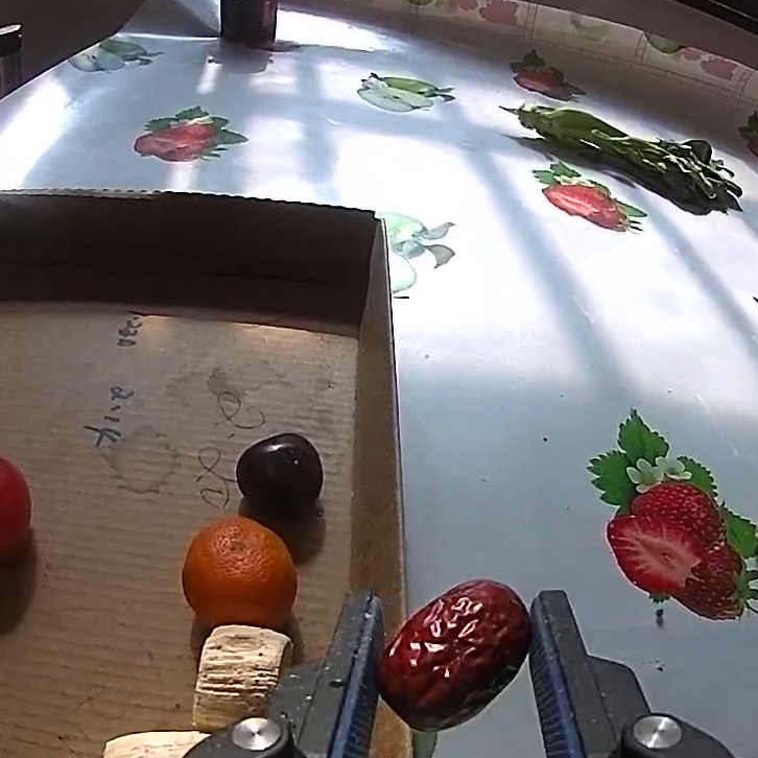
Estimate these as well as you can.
[request] Estimate the red date at pixel (456, 649)'s real width, not how big it looks in the image. Give it in centimeters. No need to be exact. Leave out the unit.
[reply] 2
[request] Please report the distance between the lens and the dark plum-like fruit at pixel (282, 475). Give it in centimeters. No need to be exact. Leave out the unit.
[reply] 18
[request] Which is further off, the red date at pixel (456, 649) or the orange at pixel (236, 569)?
[reply] orange
